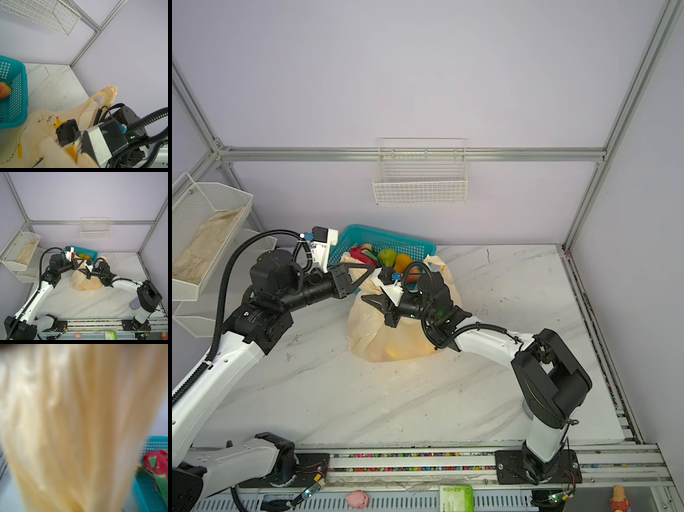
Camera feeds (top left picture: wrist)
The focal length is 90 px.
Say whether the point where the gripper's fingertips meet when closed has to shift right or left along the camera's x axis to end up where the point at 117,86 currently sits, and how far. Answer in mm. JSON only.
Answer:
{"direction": "right", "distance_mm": 265}

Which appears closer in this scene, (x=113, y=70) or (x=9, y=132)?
(x=9, y=132)

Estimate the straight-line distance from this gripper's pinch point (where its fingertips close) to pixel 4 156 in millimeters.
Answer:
340

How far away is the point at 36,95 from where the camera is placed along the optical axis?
491 millimetres

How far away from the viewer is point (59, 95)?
0.596m

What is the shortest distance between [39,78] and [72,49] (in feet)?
1.172

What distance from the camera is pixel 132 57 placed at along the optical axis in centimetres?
67.0

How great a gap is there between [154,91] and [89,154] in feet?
2.383

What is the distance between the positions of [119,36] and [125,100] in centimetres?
44.7

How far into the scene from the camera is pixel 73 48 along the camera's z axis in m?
0.763

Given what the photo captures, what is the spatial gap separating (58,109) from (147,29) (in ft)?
2.373

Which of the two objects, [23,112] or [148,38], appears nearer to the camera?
[23,112]

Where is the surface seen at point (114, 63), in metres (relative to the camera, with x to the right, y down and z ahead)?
(0.234, -0.153, 0.741)

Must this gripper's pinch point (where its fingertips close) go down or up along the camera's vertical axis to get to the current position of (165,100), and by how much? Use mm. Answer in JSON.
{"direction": "down", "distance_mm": 47}

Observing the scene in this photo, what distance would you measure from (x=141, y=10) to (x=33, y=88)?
80.1 cm

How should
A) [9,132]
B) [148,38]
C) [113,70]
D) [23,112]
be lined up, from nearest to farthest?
[23,112] → [9,132] → [148,38] → [113,70]

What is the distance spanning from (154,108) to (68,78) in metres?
0.645

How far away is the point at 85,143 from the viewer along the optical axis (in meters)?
0.076

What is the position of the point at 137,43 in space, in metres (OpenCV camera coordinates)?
(0.362, -0.257, 0.643)

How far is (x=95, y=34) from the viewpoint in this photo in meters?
0.767

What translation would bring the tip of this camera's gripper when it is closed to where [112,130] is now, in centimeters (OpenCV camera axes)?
(3.4, 0.0, 1.6)

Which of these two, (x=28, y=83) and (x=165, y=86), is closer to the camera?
(x=28, y=83)

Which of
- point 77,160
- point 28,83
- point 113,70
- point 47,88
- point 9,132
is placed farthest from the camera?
point 113,70

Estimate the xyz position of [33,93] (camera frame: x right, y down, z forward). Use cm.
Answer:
(-26.3, 4.4, 48.7)

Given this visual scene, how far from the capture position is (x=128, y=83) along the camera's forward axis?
27.71 inches

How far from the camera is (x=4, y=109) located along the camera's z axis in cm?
36.3

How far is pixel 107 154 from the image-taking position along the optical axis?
95 millimetres
